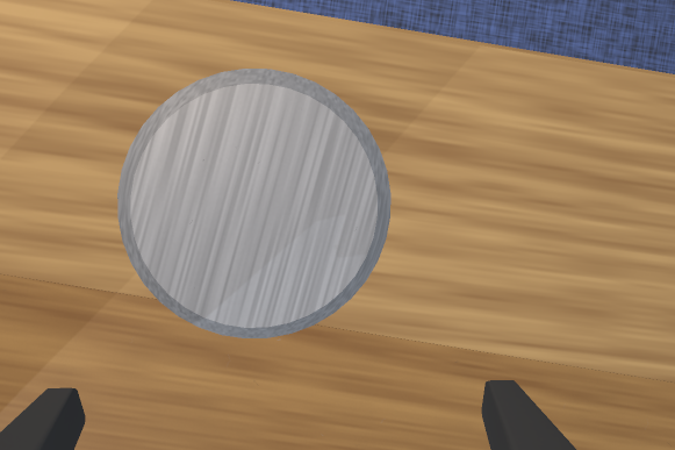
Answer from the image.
Straight-line distance, gripper fingertips to the can (inches)? Just the number. 1.7
Along the approach direction, how far must the gripper still advance to reach pixel (502, 152) (inches)? Just the number. 6.3
What is the depth gap between the gripper fingertips and pixel (554, 270), along the approach direction only (inches)? Just the number. 5.5
Would moving the gripper 3 inches in its pointing direction leave it still before pixel (498, 172)? yep
Tell me if the tool tip is pointed at pixel (502, 152) with no more than 2 inches of miss. nope
How far across, left or right, is pixel (498, 172) from the jaws (inches)? Just the number. Count right as positive. +3.4
How far left or right of the fingertips is pixel (554, 270) (inches)? Just the number. Count right as positive. +4.5
